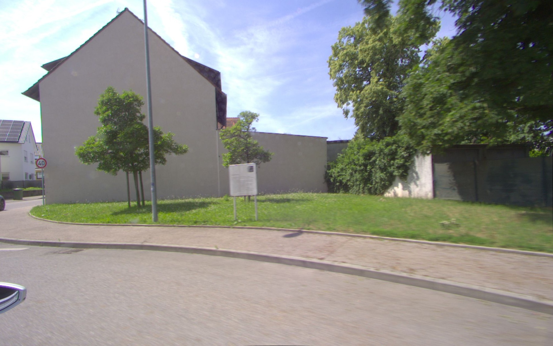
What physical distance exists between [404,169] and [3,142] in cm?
4794

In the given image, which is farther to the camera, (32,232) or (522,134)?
(522,134)

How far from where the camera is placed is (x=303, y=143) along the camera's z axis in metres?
20.3

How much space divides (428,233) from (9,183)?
47177mm

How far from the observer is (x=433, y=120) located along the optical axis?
9499 mm

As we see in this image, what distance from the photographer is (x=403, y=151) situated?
526 inches

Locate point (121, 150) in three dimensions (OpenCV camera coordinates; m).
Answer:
(-6.28, -1.09, 11.44)

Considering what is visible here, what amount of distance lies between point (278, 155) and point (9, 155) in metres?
39.7

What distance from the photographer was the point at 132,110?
1184 cm

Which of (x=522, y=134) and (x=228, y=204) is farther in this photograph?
(x=522, y=134)

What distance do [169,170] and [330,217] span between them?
13.2 meters

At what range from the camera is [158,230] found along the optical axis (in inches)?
315

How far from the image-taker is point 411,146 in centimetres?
1074

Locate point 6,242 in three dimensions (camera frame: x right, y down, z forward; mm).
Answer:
(-7372, 1681, 7715)

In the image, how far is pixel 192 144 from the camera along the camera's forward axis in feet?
60.1

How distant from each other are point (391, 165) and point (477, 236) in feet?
29.6

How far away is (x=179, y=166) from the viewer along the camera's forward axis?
18.2m

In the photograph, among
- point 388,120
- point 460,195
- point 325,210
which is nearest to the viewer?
point 325,210

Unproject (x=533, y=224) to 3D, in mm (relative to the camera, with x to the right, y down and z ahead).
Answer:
(5272, 904, 5804)

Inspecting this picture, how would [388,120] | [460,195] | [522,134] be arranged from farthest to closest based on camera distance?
[388,120] > [522,134] > [460,195]

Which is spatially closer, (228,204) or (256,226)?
(256,226)

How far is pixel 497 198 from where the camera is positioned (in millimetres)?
9601

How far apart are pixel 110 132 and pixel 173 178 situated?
23.3 feet
